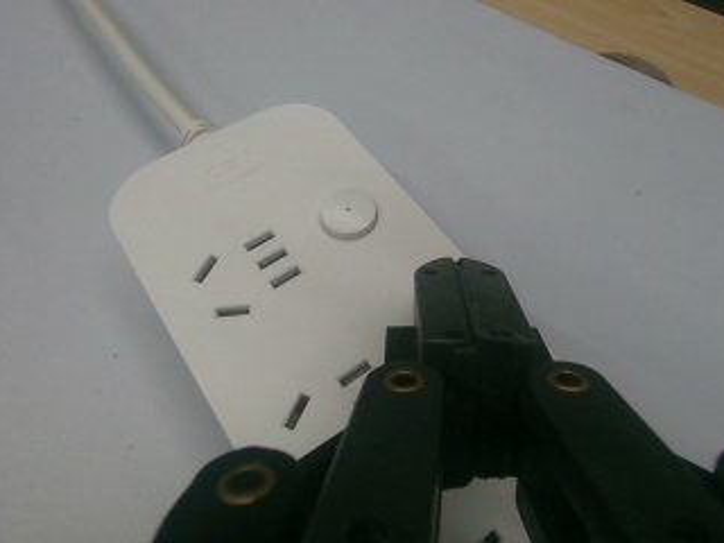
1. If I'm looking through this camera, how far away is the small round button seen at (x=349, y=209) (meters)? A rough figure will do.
approx. 0.12 meters
